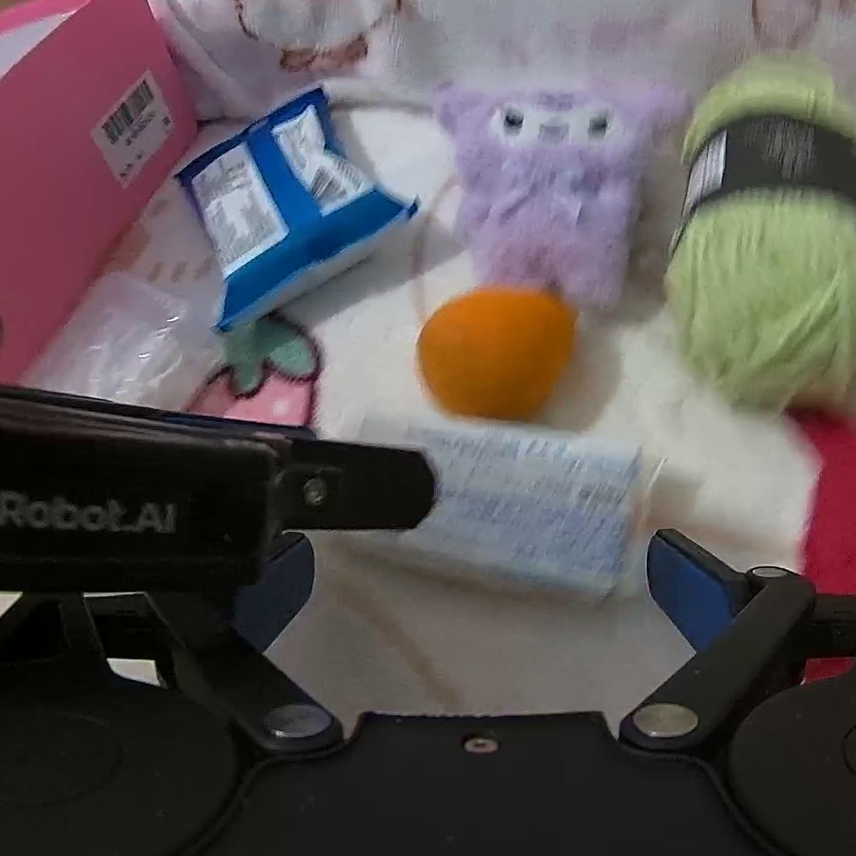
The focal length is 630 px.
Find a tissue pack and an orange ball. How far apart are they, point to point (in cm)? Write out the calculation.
Tissue pack: at (535, 515), depth ≈ 16.1 cm
Orange ball: at (497, 352), depth ≈ 18.0 cm
Gap across the image ≈ 4.5 cm
Depth gap = 18.0 - 16.1 = 1.9 cm
Total distance = sqrt(gap across the image^2 + depth gap^2) = sqrt(4.5^2 + 1.9^2) = 4.9 cm
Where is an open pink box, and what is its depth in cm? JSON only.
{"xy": [6, 171], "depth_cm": 18.9}
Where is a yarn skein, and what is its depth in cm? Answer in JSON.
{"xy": [785, 255], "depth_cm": 14.9}
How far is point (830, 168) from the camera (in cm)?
15.3
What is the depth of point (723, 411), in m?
0.189
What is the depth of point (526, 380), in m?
0.181
